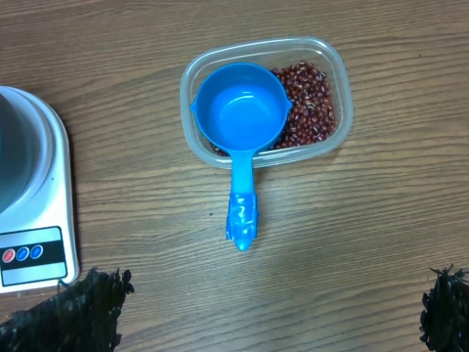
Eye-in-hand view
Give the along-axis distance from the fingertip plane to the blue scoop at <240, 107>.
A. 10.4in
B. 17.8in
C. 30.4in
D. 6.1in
A
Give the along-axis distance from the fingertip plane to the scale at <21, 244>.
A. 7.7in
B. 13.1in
A
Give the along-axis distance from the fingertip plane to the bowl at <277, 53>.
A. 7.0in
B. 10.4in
B
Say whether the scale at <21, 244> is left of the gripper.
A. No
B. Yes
B
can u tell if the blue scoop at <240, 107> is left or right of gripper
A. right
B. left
B
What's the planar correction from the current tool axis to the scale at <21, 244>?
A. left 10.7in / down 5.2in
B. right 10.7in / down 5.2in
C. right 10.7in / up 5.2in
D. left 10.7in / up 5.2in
A
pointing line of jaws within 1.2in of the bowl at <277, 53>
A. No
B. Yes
A
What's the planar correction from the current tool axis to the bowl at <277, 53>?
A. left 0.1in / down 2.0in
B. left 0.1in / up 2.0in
B
